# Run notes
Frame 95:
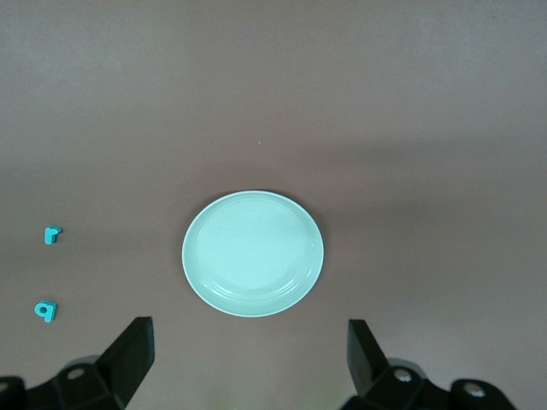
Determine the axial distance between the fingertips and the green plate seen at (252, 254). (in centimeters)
32.1 cm
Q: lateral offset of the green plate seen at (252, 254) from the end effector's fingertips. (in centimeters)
2.0 cm to the left
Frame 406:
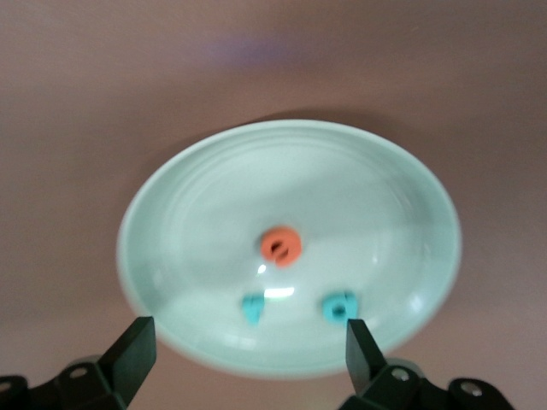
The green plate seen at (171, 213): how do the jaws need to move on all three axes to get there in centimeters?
5.0 cm to the left, 5.1 cm up, 3.8 cm forward
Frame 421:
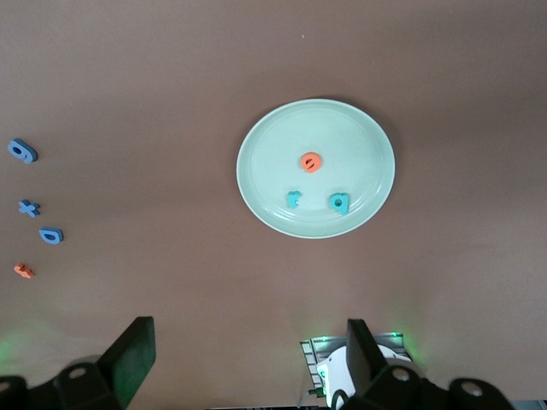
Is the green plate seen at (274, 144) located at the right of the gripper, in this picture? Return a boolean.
True
